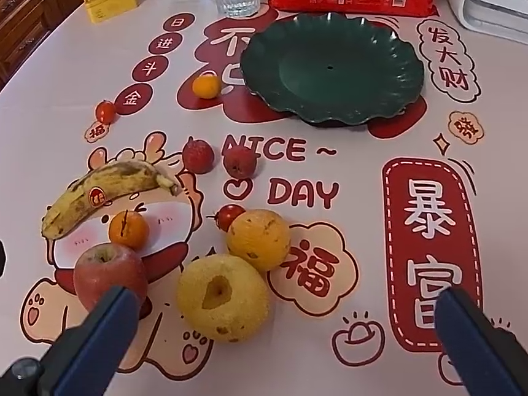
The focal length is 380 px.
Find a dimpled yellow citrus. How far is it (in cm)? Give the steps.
Pixel: (259, 237)
Edge pixels: (233, 221), (288, 254)
Size in pixels = sqrt((288 - 233)**2 + (254 - 221)**2) = 64 px
Actual size ~ 5.2 cm
Depth = focal length * actual size / size in pixels = 380 * 5.2 / 64 = 30.9 cm
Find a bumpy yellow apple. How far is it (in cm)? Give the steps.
Pixel: (221, 295)
Edge pixels: (185, 269), (261, 325)
Size in pixels = sqrt((261 - 185)**2 + (325 - 269)**2) = 94 px
Actual size ~ 7.0 cm
Depth = focal length * actual size / size in pixels = 380 * 7.0 / 94 = 28.3 cm
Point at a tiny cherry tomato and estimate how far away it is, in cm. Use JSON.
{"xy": [105, 112], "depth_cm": 43.1}
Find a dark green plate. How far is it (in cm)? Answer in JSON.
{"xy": [320, 68], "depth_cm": 48.2}
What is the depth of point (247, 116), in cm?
44.1
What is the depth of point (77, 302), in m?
0.306
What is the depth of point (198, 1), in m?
0.632
